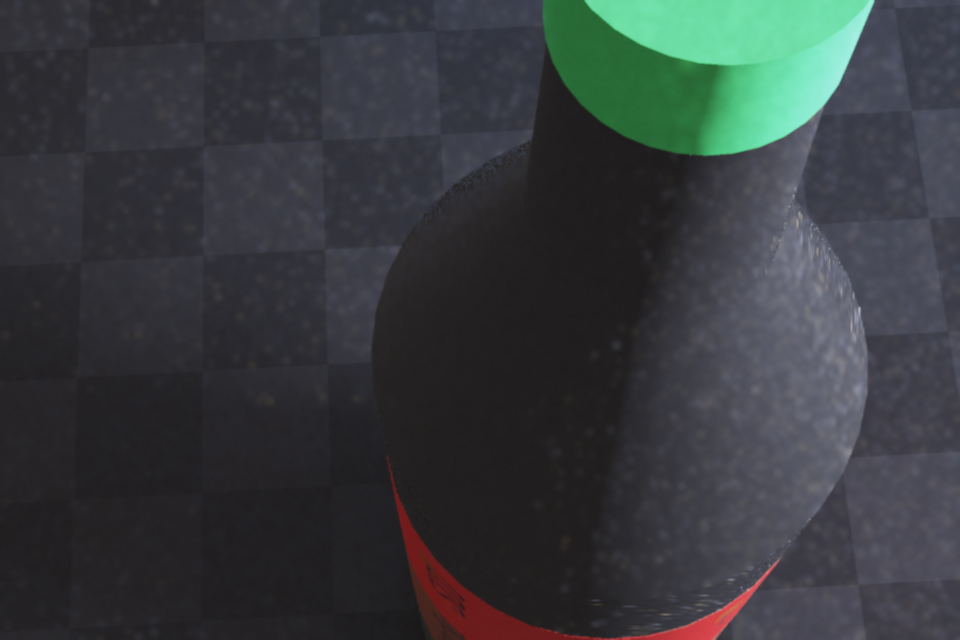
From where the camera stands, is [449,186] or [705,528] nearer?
[705,528]

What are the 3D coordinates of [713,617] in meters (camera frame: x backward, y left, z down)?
(-0.276, -0.040, 0.051)

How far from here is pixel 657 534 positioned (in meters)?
0.225

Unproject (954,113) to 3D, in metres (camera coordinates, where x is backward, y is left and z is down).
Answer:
(-0.471, -0.137, -0.060)

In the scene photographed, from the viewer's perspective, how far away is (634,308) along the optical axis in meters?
0.189

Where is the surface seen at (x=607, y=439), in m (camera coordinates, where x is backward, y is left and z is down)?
(-0.211, -0.016, 0.015)

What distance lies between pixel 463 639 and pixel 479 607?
48mm

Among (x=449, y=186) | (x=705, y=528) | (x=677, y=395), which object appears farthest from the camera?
(x=449, y=186)

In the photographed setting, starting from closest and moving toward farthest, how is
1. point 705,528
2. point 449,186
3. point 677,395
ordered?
point 677,395 → point 705,528 → point 449,186

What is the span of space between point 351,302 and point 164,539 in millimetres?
82

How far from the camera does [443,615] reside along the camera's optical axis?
1.057ft

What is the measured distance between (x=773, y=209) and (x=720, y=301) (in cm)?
2.0

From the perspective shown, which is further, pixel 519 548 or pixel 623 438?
pixel 519 548

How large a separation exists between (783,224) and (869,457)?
0.264 m

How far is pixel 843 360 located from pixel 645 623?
0.056m

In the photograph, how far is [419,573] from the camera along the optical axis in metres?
0.315

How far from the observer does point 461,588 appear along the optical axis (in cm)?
27.5

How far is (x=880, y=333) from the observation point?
44.8cm

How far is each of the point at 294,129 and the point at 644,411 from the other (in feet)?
0.927

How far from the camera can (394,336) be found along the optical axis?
24.0 cm

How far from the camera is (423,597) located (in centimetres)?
34.0

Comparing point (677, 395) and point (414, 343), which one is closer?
point (677, 395)

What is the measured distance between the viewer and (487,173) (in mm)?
231
